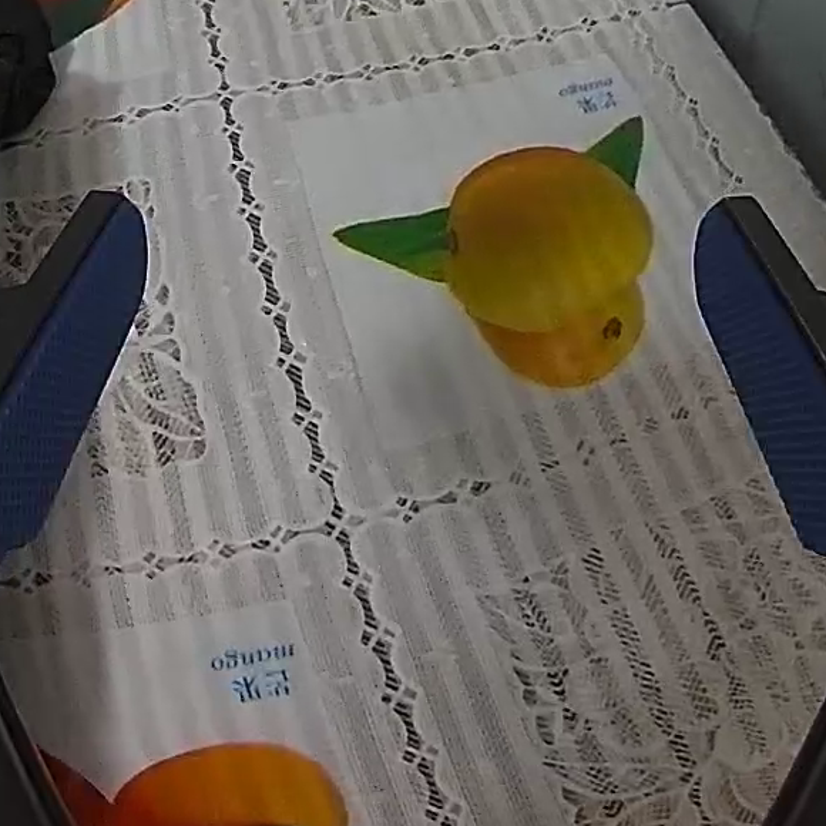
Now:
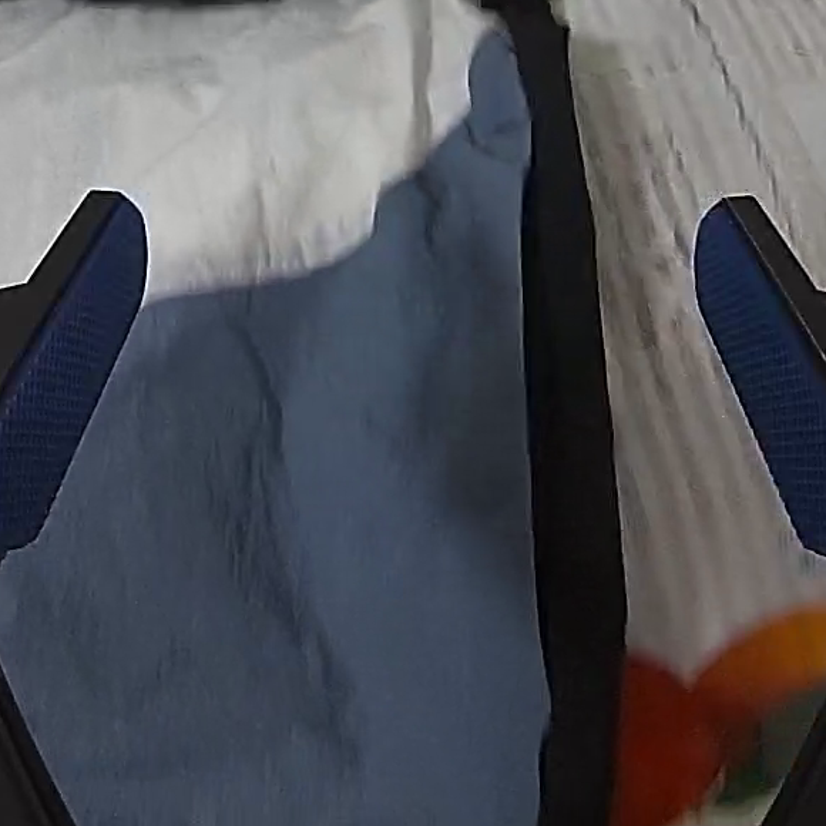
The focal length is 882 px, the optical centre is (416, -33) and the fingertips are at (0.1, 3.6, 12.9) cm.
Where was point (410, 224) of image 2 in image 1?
out of view
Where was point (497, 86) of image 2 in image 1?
out of view
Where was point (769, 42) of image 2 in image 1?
[297, 67]
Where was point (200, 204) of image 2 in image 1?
out of view
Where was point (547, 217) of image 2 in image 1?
out of view
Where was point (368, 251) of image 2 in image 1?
out of view
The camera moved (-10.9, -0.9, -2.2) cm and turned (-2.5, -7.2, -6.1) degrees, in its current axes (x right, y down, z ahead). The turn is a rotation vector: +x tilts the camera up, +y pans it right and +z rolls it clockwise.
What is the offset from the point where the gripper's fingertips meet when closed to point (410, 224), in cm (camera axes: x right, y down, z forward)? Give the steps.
Match in image 1: out of view, so can't triangulate
Depth ~ 17.9 cm
Right of the camera ~ -0.1 cm
Down from the camera ~ 5.4 cm
From the fingertips = (right, down, depth) - fingertips = (-0.1, 5.4, 17.9) - (0.1, 3.6, 12.9) = (-0.2, 1.8, 5.0) cm
Between the fingers? no
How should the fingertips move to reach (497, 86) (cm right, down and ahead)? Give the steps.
Match in image 1: out of view, so can't triangulate
Depth ~ 21.6 cm
Right of the camera = (x - centre x) * depth / focal length = (497 - 416) * 21.6 / 882 = 2.0 cm
Down from the camera = (y - centre y) * depth / focal length = (86 - (-33)) * 21.6 / 882 = 2.9 cm
From the fingertips = (right, down, depth) - fingertips = (2.0, 2.9, 21.6) - (0.1, 3.6, 12.9) = (1.9, -0.7, 8.7) cm
Between the fingers? no
